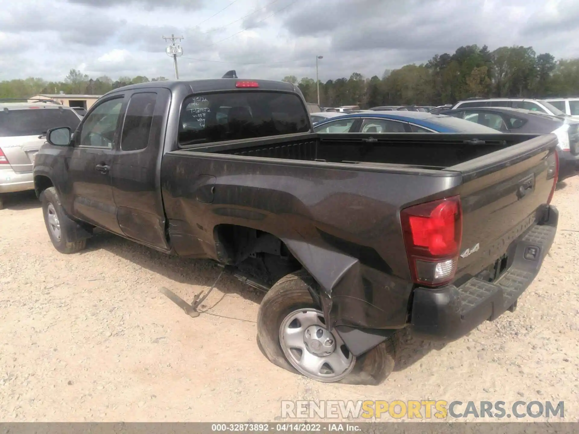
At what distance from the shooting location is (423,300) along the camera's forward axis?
226 cm

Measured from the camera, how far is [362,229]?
7.67ft

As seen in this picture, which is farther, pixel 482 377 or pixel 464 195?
pixel 482 377

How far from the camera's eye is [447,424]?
2.60 m

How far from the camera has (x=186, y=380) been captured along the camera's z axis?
3.08 m

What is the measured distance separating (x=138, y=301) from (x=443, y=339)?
116 inches

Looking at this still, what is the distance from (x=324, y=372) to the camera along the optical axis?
2977 mm

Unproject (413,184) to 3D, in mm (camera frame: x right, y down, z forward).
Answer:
(602, -159, 2168)

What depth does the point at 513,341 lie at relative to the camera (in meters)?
3.32

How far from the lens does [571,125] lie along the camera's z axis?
7582mm

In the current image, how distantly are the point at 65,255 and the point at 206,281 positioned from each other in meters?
2.15

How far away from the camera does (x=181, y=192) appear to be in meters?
3.38

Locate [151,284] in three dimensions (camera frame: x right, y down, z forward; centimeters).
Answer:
(-142, 69, 458)

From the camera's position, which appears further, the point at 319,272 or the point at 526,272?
the point at 526,272

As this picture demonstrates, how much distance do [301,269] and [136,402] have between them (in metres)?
1.36

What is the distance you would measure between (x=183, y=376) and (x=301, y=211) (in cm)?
150

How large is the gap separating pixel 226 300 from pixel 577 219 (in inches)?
196

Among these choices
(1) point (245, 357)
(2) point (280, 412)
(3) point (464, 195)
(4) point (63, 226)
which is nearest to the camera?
(3) point (464, 195)

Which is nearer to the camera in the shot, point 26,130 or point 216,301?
point 216,301

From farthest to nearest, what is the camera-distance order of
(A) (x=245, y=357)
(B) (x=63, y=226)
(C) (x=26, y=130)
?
(C) (x=26, y=130) → (B) (x=63, y=226) → (A) (x=245, y=357)

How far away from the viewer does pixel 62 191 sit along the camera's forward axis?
5004mm

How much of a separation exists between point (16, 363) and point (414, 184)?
3136 millimetres

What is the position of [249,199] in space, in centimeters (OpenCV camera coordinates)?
(-26, -11, 288)
